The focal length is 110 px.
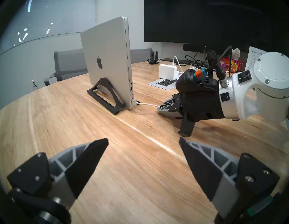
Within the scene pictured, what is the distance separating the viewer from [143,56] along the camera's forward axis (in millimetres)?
1240

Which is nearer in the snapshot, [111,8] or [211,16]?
[211,16]

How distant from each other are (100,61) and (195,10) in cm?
112.7

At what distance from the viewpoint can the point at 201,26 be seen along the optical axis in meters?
0.890

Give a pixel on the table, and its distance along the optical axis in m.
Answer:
(47,117), 0.295 m

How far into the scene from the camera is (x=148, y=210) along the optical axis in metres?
0.125

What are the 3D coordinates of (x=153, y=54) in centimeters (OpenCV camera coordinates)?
(9.4, -52.5, 99.0)

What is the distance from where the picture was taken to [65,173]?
0.055m

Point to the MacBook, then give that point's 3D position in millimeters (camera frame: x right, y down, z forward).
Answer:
(107, 62), at (-101, -140, 302)

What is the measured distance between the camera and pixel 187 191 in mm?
146

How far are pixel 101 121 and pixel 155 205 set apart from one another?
0.223m

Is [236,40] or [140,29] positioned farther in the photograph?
[140,29]

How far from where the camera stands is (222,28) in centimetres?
79.3

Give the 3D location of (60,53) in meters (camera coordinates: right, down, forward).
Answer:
(-0.977, -0.675, 1.109)

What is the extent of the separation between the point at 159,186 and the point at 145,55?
1.349 metres

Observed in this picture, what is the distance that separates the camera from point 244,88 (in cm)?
14.8

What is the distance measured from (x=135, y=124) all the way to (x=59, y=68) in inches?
56.42

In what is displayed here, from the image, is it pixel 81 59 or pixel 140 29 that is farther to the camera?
pixel 140 29

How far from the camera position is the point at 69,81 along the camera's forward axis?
1.923 ft
